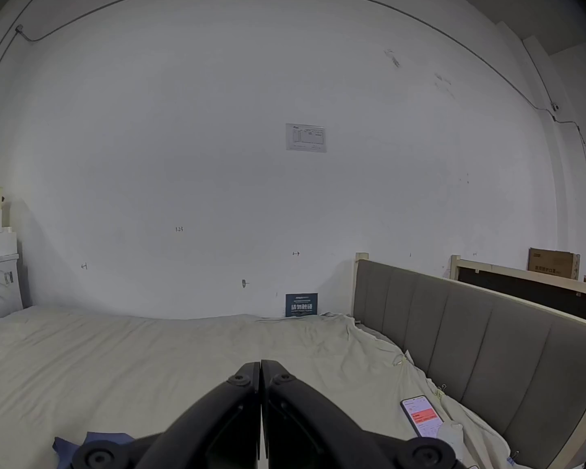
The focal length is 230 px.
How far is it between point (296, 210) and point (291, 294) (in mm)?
441

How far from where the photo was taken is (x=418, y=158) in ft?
4.470

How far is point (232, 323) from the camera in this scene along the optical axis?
99.3cm

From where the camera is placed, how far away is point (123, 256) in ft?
3.355

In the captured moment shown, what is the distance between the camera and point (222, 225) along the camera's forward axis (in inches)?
44.54

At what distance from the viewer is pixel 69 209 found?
94.7 cm

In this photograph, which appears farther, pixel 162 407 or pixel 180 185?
pixel 180 185

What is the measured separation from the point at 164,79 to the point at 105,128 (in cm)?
46.2

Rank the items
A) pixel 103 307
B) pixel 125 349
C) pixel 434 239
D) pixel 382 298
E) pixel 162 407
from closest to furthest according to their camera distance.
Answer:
pixel 162 407, pixel 125 349, pixel 382 298, pixel 103 307, pixel 434 239

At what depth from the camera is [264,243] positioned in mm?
1171

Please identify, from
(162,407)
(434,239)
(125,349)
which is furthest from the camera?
(434,239)

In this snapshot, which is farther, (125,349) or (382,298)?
(382,298)

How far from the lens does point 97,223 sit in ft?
3.250

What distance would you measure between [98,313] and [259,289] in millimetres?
988

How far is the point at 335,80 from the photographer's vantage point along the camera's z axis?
4.126ft

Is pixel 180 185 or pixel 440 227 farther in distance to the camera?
pixel 440 227

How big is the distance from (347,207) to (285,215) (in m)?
0.349

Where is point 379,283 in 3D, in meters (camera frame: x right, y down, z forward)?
(0.367, 0.197, 0.923)

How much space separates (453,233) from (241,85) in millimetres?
1669

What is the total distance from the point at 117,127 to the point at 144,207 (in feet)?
1.845

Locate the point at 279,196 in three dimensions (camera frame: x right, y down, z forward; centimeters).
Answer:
(-6.7, -19.5, 118.8)

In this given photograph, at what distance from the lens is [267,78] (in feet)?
3.864

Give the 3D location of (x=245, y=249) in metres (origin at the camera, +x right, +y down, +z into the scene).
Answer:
(-0.243, 0.074, 1.152)
